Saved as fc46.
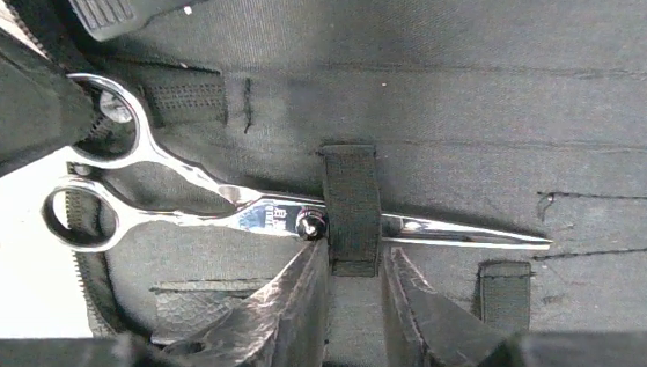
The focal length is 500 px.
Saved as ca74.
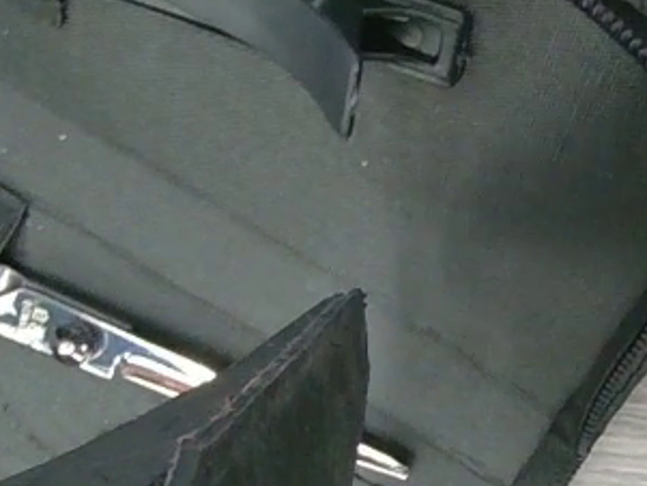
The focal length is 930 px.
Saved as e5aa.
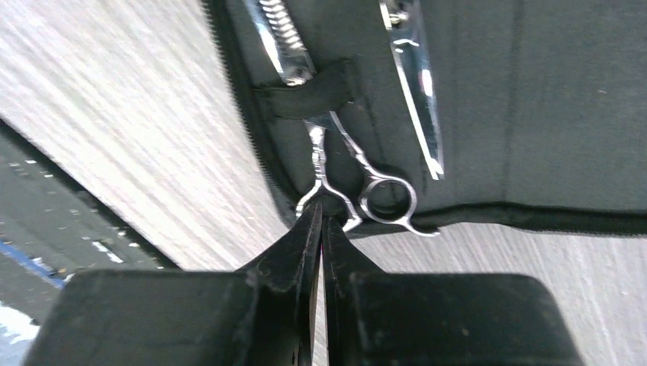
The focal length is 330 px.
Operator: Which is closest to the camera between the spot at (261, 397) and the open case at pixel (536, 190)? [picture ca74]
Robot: spot at (261, 397)
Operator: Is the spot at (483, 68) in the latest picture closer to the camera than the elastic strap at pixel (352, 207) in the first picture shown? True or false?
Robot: true
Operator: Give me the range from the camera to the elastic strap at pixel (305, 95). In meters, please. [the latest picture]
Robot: 0.127
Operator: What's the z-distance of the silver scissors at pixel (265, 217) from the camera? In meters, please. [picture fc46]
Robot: 0.152
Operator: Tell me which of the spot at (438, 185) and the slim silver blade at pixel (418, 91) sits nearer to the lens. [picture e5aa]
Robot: slim silver blade at pixel (418, 91)
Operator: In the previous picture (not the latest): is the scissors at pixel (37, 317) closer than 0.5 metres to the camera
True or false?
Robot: true
